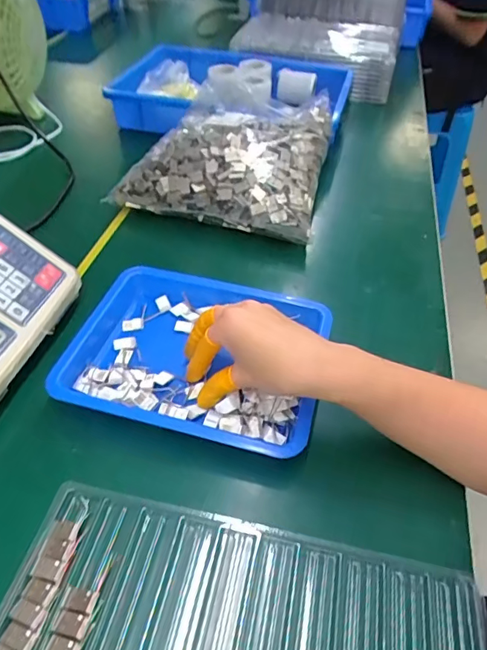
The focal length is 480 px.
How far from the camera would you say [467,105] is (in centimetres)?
164.9

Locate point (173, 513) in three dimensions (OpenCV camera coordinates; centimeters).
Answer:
(-4.9, 13.3, 33.7)

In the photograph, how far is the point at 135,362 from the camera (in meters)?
0.427

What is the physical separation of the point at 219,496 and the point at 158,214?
370 millimetres

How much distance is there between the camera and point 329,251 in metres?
0.555

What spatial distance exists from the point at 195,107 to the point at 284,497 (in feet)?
1.795

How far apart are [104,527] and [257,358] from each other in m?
0.157

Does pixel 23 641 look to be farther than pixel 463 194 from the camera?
No

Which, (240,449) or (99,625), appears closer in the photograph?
(99,625)

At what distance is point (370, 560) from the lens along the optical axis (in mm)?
319

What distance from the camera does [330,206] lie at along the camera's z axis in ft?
2.128

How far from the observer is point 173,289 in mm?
484

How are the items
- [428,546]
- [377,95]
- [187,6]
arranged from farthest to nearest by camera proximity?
[187,6], [377,95], [428,546]

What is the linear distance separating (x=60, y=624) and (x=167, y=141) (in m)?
0.503

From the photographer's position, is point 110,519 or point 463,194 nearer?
point 110,519

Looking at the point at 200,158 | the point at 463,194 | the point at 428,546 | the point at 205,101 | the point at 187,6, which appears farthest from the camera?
the point at 463,194

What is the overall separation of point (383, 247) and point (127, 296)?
0.300 metres

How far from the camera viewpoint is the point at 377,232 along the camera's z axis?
1.935 ft

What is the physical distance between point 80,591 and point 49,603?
1.8 cm

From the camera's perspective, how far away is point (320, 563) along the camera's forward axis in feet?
1.042

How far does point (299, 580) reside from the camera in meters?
0.312

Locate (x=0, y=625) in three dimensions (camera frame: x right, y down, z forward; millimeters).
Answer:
(-144, 178, 282)

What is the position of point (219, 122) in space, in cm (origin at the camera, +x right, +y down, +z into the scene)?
(-3.0, -25.1, 59.1)
